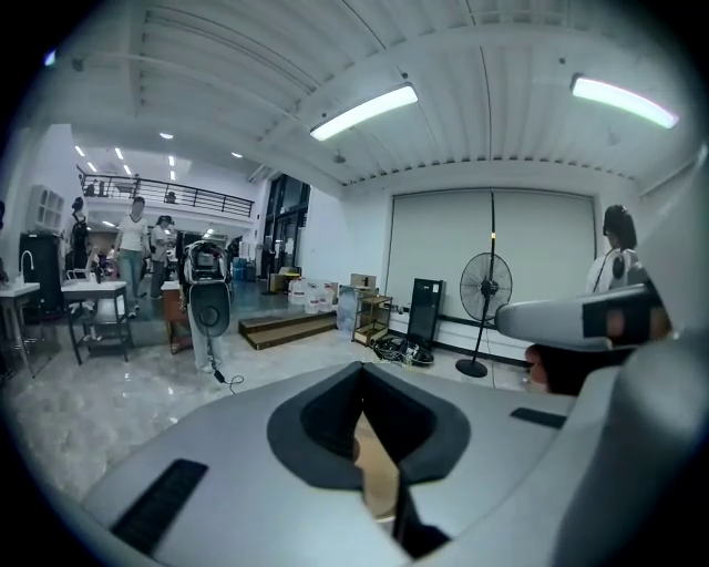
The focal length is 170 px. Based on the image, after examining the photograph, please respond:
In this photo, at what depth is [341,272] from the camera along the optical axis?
3.553 metres

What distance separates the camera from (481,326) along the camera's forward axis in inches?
66.80

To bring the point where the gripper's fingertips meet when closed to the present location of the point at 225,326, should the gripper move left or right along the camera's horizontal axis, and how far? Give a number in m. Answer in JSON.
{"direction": "left", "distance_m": 1.060}

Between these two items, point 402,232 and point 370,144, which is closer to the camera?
point 370,144

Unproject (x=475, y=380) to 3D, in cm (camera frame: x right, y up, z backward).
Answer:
(135.7, -112.4, -146.6)

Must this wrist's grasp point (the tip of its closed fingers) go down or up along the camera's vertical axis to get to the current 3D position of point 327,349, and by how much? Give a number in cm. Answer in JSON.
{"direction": "down", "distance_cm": 86.1}

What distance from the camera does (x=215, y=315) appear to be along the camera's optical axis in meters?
1.086

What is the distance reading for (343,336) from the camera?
2.612 metres

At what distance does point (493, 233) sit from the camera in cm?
201.1

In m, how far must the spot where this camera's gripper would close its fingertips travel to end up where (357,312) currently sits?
2.366

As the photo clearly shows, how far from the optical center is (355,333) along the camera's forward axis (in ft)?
7.984

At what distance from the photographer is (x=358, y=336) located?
94.54 inches

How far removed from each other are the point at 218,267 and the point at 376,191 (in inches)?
114.44

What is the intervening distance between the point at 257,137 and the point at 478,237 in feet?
11.743

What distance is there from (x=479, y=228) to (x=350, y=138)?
7.509 ft

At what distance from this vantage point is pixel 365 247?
10.513 ft

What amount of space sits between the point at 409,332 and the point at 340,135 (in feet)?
9.481

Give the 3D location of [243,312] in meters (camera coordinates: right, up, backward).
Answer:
(-1.761, -0.510, -2.322)

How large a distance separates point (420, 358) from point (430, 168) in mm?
2835

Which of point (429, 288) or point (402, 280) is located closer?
point (429, 288)

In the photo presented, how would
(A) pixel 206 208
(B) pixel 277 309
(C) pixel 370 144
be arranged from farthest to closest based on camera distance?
(A) pixel 206 208
(B) pixel 277 309
(C) pixel 370 144

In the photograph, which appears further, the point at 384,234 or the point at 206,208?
the point at 206,208

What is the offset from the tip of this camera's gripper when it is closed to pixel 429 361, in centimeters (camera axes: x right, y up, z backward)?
(87.7, -91.3, -166.8)

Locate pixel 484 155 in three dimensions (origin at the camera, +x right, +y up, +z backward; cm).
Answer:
(183.3, 177.3, -166.3)

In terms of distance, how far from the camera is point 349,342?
237.2cm

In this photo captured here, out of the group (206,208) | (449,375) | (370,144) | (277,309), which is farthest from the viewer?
(206,208)

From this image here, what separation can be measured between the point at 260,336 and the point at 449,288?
9.404 ft
